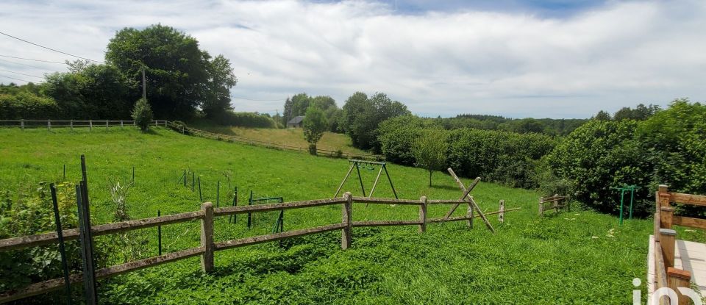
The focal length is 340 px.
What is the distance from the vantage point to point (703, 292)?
15.9 feet

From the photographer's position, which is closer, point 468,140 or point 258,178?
point 258,178

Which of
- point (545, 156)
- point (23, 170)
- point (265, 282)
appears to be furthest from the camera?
point (545, 156)

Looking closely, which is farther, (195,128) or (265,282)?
(195,128)

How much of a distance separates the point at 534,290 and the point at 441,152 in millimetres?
26651

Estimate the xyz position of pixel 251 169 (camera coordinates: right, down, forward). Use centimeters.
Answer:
(-701, 116, 2344)

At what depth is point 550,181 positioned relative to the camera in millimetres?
20078

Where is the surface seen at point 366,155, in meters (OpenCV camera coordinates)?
(1.78, 0.38, 44.47)

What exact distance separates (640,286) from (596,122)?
1796 cm

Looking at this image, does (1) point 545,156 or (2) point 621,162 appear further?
(1) point 545,156

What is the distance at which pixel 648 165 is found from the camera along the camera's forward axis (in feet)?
53.9

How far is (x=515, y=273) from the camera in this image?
6.04 m

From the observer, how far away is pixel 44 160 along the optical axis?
17094mm

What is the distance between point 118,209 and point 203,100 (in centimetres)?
4975

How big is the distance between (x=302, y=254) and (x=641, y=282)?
587 cm

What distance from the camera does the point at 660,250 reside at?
12.8ft

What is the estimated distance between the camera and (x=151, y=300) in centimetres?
452

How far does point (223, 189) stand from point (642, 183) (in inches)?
800

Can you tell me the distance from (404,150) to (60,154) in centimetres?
3270

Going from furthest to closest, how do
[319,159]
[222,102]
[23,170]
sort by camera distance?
[222,102] → [319,159] → [23,170]

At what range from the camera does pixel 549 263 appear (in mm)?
6605

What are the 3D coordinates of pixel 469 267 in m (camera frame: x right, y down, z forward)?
(2.15, 2.13, 6.27)

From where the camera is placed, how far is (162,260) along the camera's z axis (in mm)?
4930
